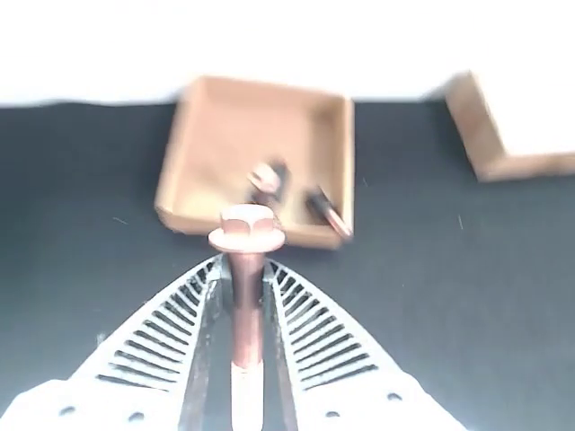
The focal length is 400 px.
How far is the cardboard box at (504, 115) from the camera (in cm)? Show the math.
True size ≈ 13.3 cm
Edges: (489, 76), (529, 176)
Size in pixels = √((529 − 489)² + (176 − 76)²) = 108 px
Depth = focal length × true size ÷ size in pixels = 400 × 13.3 ÷ 108 = 49.3 cm
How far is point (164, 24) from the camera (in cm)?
41.8
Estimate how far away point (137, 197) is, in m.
0.43
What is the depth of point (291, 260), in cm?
39.9
